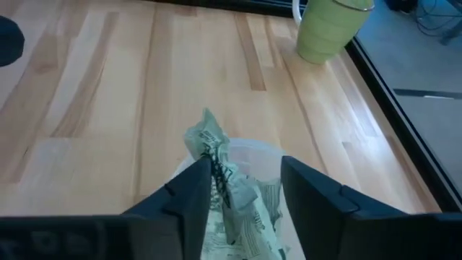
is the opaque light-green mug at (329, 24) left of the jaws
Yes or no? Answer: No
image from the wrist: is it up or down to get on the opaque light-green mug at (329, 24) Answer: up
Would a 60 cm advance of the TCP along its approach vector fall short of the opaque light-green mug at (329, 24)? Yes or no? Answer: No
